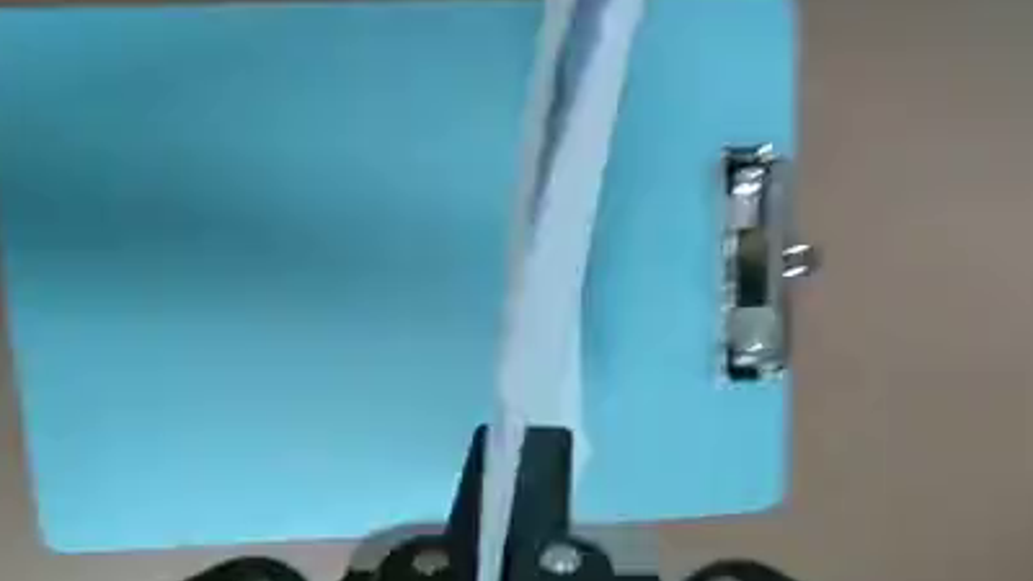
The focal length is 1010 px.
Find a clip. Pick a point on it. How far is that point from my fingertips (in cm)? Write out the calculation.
Where the fingertips would meet: pixel (527, 481), depth ≈ 15.6 cm
Clip: pixel (750, 262), depth ≈ 40.8 cm
Forward = object depth - fingertip depth = 40.8 - 15.6 = 25.2 cm
Right of the fingertips ≈ 7.7 cm
Down from the fingertips ≈ -0.8 cm
Total distance = sqrt(forward^2 + right^2 + down^2) = sqrt(25.2^2 + 7.7^2 + (-0.8)^2) = 26.4 cm
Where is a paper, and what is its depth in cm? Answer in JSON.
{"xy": [603, 37], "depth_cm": 11.1}
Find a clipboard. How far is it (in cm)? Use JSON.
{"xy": [269, 244], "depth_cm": 38.9}
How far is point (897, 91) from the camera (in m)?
0.402
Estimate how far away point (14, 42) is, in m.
0.365
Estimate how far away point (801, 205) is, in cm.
40.7
